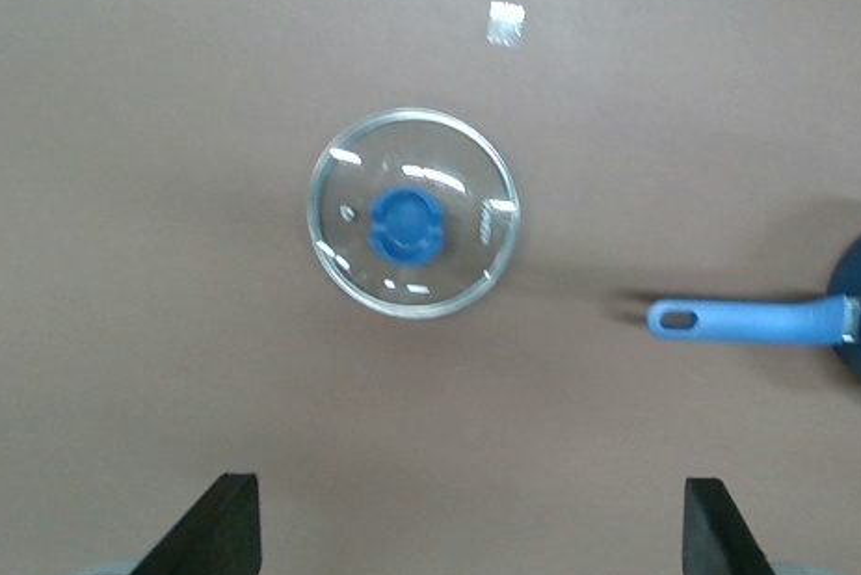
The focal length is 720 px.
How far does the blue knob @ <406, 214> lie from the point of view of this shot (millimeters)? 543 millimeters
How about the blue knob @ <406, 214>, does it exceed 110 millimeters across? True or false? false
